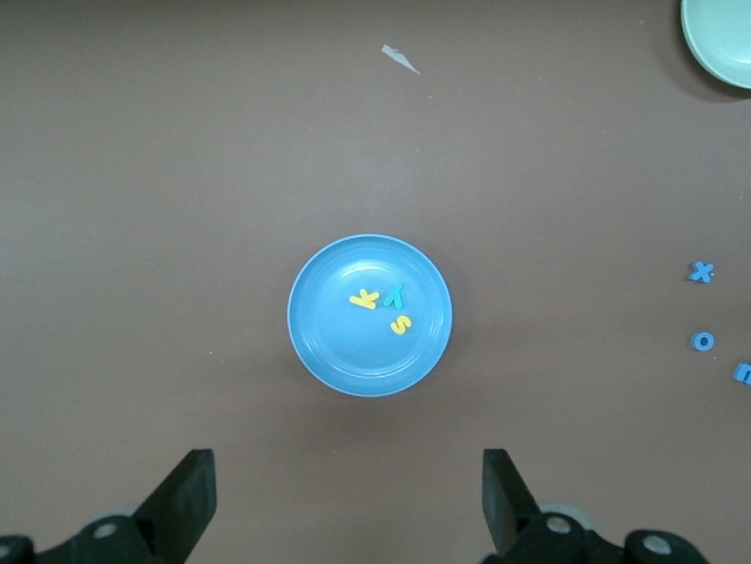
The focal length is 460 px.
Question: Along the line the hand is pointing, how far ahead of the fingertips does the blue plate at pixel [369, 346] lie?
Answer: approx. 0.399 m

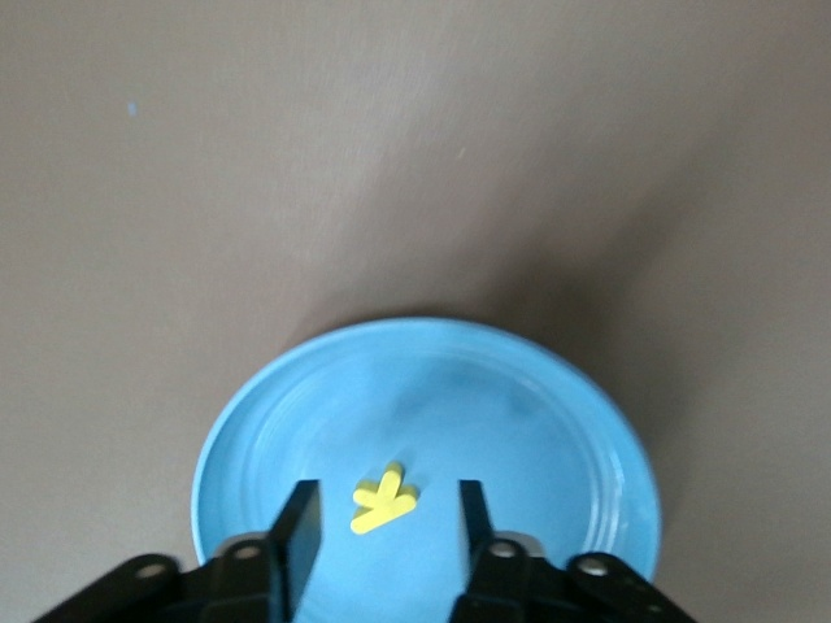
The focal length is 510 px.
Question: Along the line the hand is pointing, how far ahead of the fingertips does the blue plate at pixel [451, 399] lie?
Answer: approx. 0.049 m

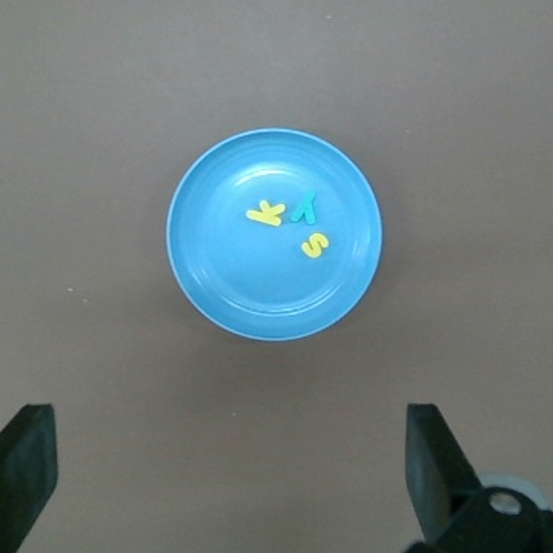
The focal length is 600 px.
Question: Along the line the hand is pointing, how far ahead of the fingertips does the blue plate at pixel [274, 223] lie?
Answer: approx. 0.399 m

